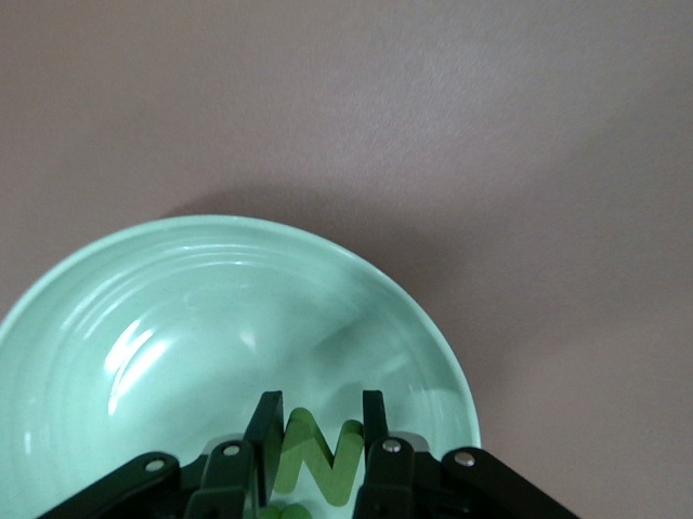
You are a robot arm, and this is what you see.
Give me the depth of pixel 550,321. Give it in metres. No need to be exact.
0.18 m
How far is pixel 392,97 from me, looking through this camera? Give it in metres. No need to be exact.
0.16 m
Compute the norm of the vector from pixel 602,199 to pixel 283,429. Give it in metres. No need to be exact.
0.16 m
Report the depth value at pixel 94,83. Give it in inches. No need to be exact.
6 in
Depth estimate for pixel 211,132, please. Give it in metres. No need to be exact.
0.17 m
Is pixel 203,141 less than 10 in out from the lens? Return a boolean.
true
